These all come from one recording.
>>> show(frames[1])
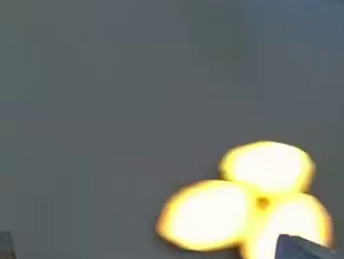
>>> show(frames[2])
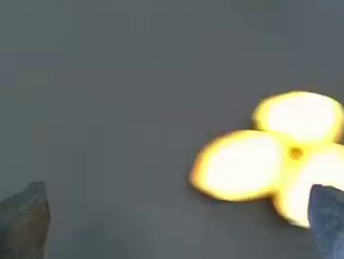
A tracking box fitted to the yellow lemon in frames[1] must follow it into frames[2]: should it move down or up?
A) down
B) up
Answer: B
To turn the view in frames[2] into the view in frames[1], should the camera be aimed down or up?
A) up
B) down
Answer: A
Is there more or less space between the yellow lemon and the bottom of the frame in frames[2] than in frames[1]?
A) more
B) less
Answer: A
